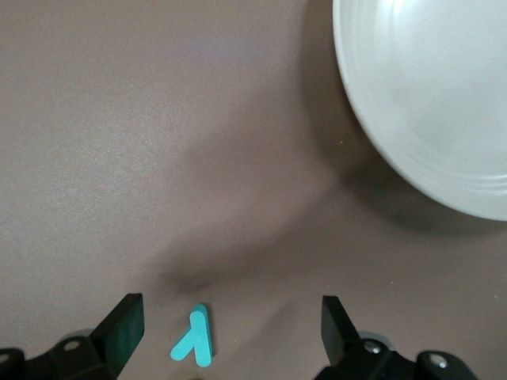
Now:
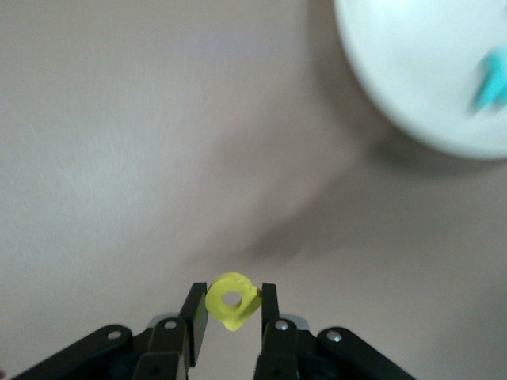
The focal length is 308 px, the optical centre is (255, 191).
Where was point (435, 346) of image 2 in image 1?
out of view
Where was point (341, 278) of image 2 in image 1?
hidden
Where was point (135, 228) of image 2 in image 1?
[92, 297]
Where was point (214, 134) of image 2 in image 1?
[188, 188]
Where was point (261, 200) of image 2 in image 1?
[243, 265]
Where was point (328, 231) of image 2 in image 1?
[321, 300]
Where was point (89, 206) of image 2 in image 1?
[37, 270]
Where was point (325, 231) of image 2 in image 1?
[318, 300]
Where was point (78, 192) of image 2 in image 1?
[22, 255]
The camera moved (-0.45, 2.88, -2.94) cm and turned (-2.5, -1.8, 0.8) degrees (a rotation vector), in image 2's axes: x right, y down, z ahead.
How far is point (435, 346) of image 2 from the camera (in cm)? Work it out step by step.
Same point in image 1: out of view, so can't triangulate
Depth ~ 23.1 cm
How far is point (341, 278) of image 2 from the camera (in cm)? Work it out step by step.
Same point in image 1: hidden, so can't triangulate
Depth ~ 21.9 cm
